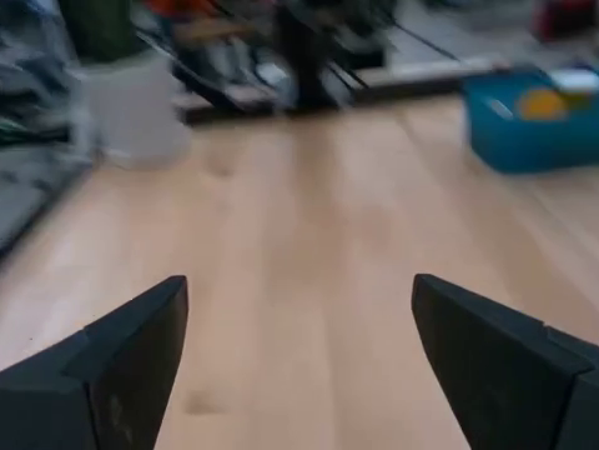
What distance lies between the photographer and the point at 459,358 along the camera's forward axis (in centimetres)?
8.9

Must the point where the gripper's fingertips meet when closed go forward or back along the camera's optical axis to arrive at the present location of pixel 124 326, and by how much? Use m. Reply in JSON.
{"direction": "back", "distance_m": 0.037}

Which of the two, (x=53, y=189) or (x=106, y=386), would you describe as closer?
(x=106, y=386)

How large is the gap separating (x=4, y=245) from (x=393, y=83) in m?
0.628

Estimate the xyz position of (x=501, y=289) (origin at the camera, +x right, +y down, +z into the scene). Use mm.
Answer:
(156, 50, 325)

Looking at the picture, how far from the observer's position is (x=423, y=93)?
71.6 centimetres

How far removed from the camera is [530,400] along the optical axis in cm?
6.9

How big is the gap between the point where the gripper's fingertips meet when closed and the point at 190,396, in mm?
192

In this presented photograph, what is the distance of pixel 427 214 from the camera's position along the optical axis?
42.0cm

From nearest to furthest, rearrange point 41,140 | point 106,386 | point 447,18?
point 106,386, point 41,140, point 447,18

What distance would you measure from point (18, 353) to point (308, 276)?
240 mm

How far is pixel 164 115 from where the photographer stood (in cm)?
56.9

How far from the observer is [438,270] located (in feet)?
1.141

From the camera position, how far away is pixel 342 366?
27.3 centimetres

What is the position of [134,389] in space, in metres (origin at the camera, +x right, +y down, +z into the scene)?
(-0.030, 0.029, 0.070)

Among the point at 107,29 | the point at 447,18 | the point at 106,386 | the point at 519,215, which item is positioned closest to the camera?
the point at 106,386

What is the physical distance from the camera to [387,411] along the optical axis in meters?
0.244

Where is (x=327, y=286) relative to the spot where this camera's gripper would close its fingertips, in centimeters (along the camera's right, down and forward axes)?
(2.0, 3.3, 23.1)

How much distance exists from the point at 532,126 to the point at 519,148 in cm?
2.4

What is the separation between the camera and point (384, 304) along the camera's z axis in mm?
318

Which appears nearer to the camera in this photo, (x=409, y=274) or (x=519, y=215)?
(x=409, y=274)

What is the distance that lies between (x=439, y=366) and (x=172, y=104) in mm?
574

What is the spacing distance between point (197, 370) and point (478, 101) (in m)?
0.432

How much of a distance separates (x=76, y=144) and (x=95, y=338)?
0.673 meters

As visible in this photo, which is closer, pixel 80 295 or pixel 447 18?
pixel 80 295

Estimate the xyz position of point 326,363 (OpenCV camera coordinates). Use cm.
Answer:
(1.8, 9.4, 27.7)

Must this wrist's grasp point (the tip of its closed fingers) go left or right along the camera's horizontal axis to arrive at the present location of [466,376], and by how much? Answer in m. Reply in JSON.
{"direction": "right", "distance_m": 0.032}
